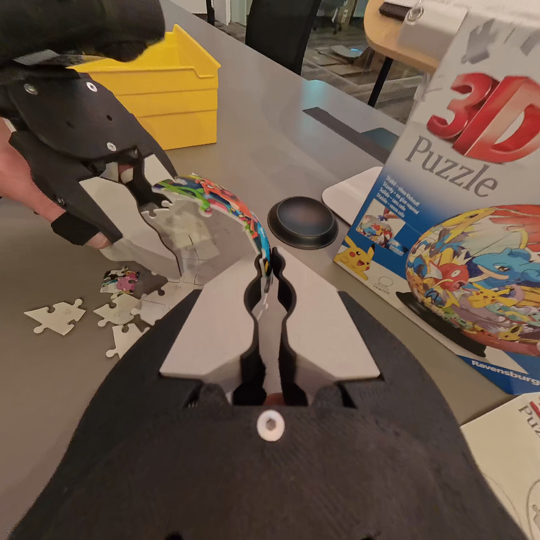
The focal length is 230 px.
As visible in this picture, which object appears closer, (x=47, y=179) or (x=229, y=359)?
(x=229, y=359)

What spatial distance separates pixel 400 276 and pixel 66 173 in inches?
10.32

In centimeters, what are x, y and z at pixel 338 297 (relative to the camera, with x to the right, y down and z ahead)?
(2.8, 1.1, 9.2)

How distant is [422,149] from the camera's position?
0.144 meters

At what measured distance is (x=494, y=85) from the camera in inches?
4.32

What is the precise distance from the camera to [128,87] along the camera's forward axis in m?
0.269

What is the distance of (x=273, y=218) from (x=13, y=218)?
0.284 m

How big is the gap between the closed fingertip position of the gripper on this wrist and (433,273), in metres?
0.137

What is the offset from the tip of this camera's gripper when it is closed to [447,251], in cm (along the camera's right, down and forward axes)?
(13.0, 0.1, 1.4)

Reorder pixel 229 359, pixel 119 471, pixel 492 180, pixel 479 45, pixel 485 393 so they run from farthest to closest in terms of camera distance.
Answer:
pixel 485 393, pixel 492 180, pixel 479 45, pixel 229 359, pixel 119 471

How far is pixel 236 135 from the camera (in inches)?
15.82

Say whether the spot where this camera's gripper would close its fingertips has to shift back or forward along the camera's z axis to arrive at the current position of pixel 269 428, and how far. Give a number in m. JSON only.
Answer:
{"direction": "back", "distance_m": 0.099}

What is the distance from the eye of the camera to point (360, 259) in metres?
0.228

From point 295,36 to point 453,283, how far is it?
3.785 feet

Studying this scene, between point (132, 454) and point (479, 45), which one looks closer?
point (132, 454)

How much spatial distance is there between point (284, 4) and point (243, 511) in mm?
1394

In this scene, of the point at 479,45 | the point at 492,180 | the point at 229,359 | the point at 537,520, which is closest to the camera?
the point at 229,359

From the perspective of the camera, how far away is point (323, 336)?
7.5cm

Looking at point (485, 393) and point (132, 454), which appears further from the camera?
point (485, 393)

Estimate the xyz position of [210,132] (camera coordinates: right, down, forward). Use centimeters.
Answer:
(-9.5, -21.7, 35.9)

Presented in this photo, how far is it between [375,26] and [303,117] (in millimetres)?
263

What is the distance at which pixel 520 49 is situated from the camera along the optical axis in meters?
0.099

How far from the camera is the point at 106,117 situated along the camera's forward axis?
162 millimetres

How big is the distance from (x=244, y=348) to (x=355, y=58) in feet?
14.946

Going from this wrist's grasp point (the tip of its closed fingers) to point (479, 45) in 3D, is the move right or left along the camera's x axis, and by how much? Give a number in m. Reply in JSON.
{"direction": "right", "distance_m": 0.098}

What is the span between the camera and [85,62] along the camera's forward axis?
0.442ft

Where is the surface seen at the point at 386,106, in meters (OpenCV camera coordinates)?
(1.256, -1.774, 2.453)
